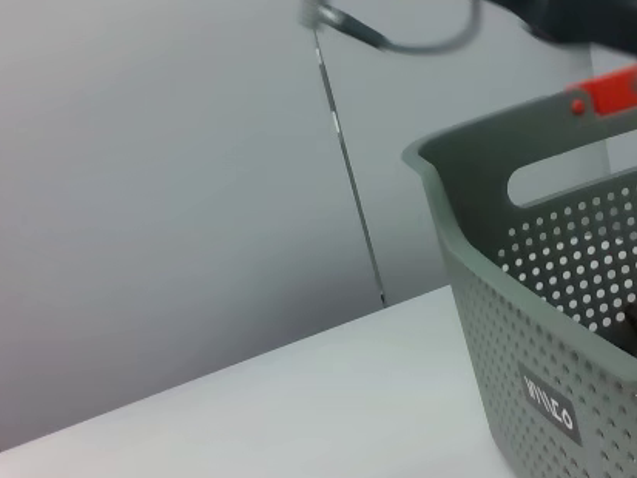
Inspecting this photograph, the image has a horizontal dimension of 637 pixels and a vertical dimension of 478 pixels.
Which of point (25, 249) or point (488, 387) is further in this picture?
point (25, 249)

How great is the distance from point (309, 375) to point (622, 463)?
393 mm

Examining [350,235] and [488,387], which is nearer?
[488,387]

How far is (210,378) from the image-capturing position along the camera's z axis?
782 millimetres

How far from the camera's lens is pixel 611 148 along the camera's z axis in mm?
863

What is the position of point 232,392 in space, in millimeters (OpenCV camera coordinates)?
(-67, 120, 745)

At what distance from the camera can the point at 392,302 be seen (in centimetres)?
91.4

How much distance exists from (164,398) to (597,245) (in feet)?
1.214

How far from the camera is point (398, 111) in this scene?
33.82 inches

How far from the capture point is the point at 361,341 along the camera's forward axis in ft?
2.504

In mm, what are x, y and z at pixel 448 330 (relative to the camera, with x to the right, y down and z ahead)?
(103, 73, 738)

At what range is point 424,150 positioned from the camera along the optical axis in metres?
0.537

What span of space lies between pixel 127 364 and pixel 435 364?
0.340m

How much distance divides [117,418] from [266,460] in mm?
172

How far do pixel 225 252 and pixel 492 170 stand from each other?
373 millimetres

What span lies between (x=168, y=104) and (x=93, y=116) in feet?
0.214

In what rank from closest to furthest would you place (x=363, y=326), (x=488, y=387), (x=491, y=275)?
(x=491, y=275), (x=488, y=387), (x=363, y=326)

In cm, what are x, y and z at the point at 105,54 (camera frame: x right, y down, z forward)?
(-18.3, -15.9, 81.5)

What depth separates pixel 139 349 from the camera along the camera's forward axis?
899 mm

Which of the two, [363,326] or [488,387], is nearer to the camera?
[488,387]

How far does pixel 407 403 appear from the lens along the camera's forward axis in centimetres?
65.5

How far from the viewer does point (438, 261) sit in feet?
2.973

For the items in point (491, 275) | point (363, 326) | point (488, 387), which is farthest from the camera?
point (363, 326)
